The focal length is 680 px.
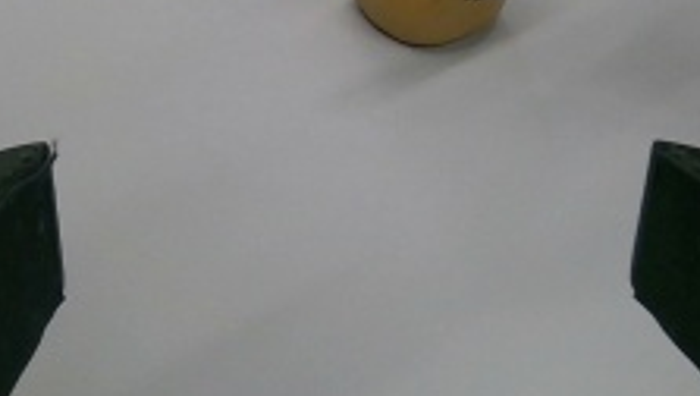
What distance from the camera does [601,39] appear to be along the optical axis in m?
0.38

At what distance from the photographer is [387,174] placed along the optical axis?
289 mm

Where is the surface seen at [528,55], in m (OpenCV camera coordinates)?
(0.092, -0.075, 0.359)

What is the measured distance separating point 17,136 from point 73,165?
0.100 ft

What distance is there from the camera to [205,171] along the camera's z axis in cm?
27.6

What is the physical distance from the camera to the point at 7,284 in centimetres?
7.8

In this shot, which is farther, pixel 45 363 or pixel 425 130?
pixel 425 130

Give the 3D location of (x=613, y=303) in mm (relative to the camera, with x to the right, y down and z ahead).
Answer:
(95, 37, 263)

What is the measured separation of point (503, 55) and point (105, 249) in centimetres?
22.3

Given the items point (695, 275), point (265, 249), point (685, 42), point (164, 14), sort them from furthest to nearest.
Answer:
point (685, 42) → point (164, 14) → point (265, 249) → point (695, 275)

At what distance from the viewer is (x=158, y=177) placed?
0.27 meters

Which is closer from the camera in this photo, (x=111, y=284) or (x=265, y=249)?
(x=111, y=284)

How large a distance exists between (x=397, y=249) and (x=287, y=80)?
0.343 feet

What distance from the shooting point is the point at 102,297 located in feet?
0.76

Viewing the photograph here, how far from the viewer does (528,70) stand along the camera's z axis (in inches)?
13.82

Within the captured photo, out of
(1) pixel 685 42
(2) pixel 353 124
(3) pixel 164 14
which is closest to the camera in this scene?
(2) pixel 353 124

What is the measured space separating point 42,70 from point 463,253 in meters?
0.20

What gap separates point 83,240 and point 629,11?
32.6 centimetres

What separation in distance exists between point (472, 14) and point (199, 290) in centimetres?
19.6

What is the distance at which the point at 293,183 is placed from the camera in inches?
10.95

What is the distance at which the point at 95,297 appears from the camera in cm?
23.1

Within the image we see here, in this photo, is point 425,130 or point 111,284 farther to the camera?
point 425,130

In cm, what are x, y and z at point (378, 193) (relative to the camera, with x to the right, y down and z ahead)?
(1.1, -0.2, 28.2)
